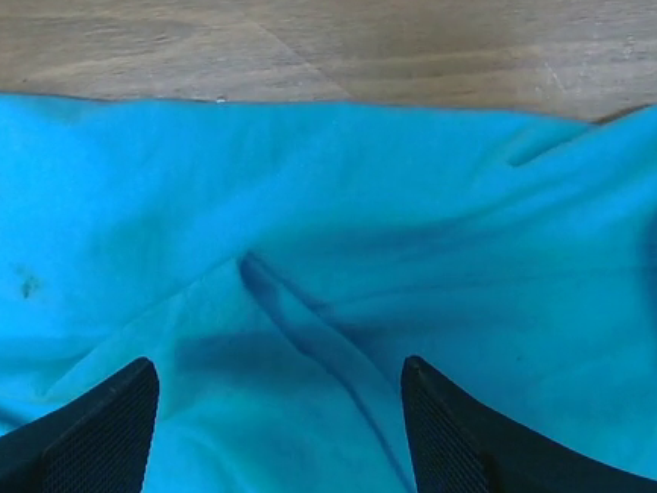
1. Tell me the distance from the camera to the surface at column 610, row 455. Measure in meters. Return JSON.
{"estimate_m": 0.162}
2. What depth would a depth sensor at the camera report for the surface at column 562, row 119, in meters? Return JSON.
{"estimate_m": 0.149}
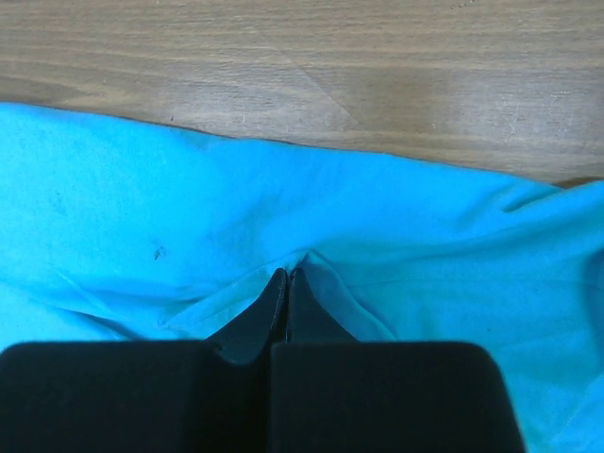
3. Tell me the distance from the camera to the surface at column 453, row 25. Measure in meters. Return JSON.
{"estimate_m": 0.130}
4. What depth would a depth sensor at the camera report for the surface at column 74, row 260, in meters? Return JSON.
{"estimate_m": 0.195}
